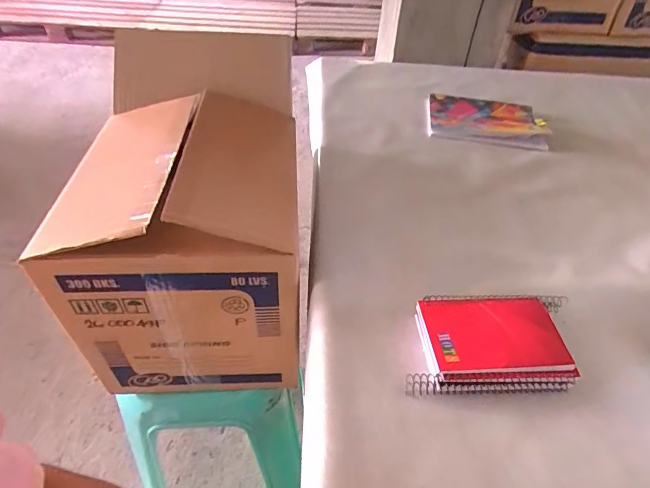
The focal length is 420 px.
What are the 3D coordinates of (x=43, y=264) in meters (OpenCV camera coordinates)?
(-0.280, 0.020, 0.417)

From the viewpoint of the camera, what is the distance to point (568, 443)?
14.33 inches

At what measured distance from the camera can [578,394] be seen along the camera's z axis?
392 mm

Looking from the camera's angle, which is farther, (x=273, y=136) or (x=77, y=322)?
(x=273, y=136)

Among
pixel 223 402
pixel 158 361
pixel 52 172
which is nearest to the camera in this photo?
pixel 158 361

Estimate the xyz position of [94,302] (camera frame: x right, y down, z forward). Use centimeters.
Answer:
(-25.4, 6.5, 46.2)

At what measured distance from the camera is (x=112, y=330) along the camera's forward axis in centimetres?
49.9

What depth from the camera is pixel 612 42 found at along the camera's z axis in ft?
3.285

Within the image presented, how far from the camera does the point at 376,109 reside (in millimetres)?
739

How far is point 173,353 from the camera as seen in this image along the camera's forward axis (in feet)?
1.774

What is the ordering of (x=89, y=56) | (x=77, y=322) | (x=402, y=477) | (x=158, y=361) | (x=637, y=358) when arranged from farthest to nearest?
(x=89, y=56) > (x=158, y=361) > (x=77, y=322) > (x=637, y=358) > (x=402, y=477)

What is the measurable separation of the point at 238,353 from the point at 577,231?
0.474 meters

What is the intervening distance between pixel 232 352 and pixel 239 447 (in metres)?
0.644

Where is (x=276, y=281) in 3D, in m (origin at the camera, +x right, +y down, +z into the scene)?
(-0.054, 0.042, 0.463)

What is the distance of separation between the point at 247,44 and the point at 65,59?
2015 millimetres

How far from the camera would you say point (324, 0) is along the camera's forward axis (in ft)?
8.078

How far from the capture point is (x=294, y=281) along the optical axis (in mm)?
465

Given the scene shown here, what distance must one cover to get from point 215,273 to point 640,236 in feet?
1.770

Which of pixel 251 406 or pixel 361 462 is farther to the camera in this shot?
pixel 251 406

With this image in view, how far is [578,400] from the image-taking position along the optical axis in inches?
15.32

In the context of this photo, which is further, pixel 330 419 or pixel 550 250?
pixel 550 250

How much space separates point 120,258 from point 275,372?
0.904ft

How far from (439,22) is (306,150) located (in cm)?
107.4
